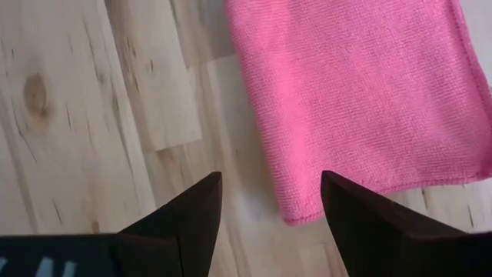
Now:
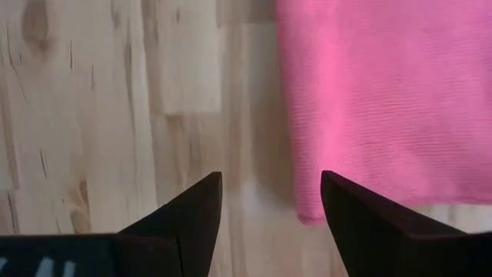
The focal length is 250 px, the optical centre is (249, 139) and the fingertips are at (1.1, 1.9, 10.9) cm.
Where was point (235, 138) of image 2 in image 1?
[219, 160]
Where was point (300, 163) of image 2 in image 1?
[276, 172]
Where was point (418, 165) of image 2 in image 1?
[381, 159]
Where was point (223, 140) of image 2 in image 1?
[209, 163]
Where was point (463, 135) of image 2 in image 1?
[414, 126]
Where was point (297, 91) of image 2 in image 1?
[262, 112]
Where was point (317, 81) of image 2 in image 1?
[278, 100]
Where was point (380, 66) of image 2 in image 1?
[330, 78]
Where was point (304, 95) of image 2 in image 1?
[269, 114]
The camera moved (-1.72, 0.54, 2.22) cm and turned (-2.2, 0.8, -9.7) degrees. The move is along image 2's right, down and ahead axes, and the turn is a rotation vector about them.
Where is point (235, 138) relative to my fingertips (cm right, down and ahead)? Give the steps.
Same point in image 1: (219, 160)
Lens distortion: small
With the camera's turn undone = (219, 160) rotated by (2.2, -0.8, 9.7) degrees = (213, 145)
Parallax in x = 213 - 235 = -22 px
Pixels from centre = 213 - 249 = -36 px
Depth = (focal length * move right - pixels from centre * move ahead) / parallax = (250 * (-1.72) - (-36) * 2.22) / (-22) = (-430 - (-79.92)) / (-22) = -350.08 / (-22) = 15.9 cm
Right of the camera = (x - centre x) * depth / focal length = (235 - 249) * 15.9 / 250 = -0.9 cm
Down from the camera = (y - centre y) * depth / focal length = (138 - 139) * 15.9 / 250 = -0.1 cm
Offset = (right, down, depth) - fingertips = (-0.9, -0.1, 15.9) - (1.1, 1.9, 10.9) = (-2.0, -2.0, 5.0) cm
Between the fingers? no
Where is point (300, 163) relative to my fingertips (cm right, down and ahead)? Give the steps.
Same point in image 1: (276, 172)
Lens distortion: small
With the camera's turn undone = (276, 172) rotated by (2.2, -0.8, 9.7) degrees = (267, 166)
Parallax in x = 267 - 300 = -33 px
Pixels from centre = 267 - 249 = 18 px
Depth = (focal length * move right - pixels from centre * move ahead) / parallax = (250 * (-1.72) - 18 * 2.22) / (-33) = (-430 - 39.96) / (-33) = -469.96 / (-33) = 14.2 cm
Right of the camera = (x - centre x) * depth / focal length = (300 - 249) * 14.2 / 250 = 2.9 cm
Down from the camera = (y - centre y) * depth / focal length = (163 - 139) * 14.2 / 250 = 1.4 cm
Offset = (right, down, depth) - fingertips = (2.9, 1.4, 14.2) - (1.1, 1.9, 10.9) = (1.8, -0.5, 3.3) cm
Between the fingers? no
